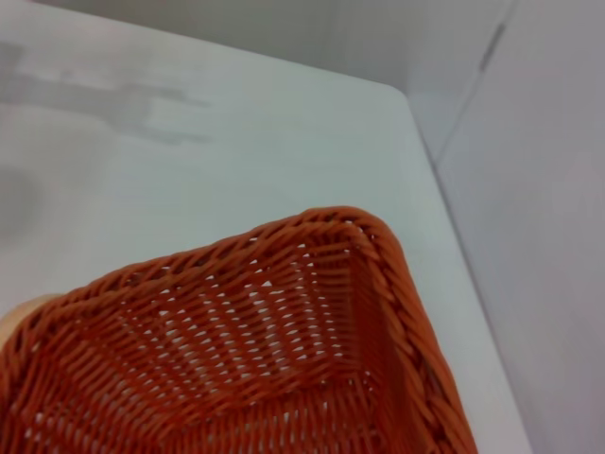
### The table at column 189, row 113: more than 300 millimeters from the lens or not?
Yes.

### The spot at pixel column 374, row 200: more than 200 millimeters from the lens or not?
Yes.

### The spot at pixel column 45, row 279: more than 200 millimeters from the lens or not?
Yes.

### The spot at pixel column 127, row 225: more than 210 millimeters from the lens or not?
Yes.

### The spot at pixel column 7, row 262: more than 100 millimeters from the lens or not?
Yes.

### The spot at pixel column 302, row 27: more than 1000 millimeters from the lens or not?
No.

